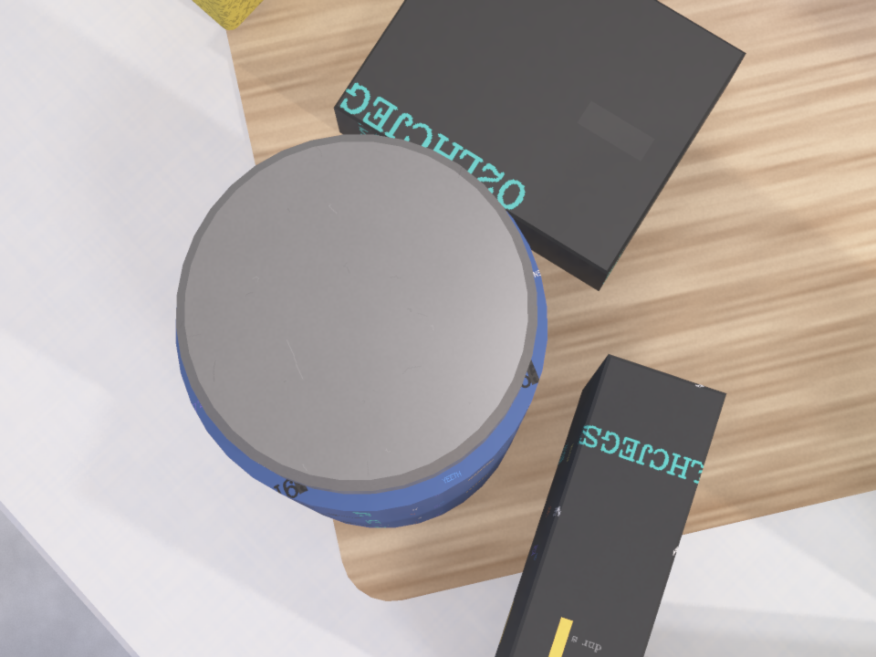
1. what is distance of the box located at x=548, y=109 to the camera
0.439 m.
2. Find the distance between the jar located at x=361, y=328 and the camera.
0.315 m.
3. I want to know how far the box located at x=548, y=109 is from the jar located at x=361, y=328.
0.144 m.
